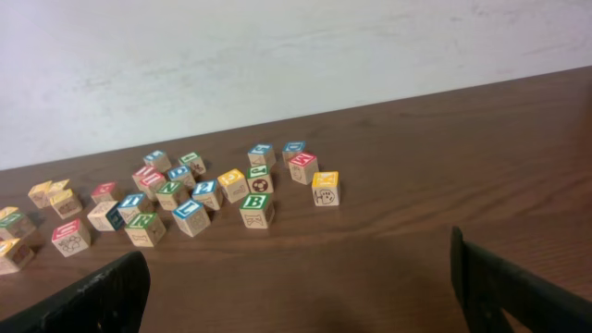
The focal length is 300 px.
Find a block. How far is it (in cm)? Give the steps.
Location: (257, 212)
Endpoints: (257, 193), (257, 228)
Size in the image = 228 - 193 = 35 px
Physical size: about 4.1 cm
Depth = focal length * physical size / size in the image = 300 * 4.1 / 35 = 35.1 cm
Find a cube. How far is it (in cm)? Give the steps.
Location: (144, 228)
Endpoints: (133, 243), (158, 217)
Size in the image = sqrt((158 - 133)^2 + (243 - 217)^2) = 36 px
Physical size: about 4.5 cm
Depth = focal length * physical size / size in the image = 300 * 4.5 / 36 = 37.5 cm
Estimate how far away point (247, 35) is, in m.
0.542
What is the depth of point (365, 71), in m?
0.576
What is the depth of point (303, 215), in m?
0.366
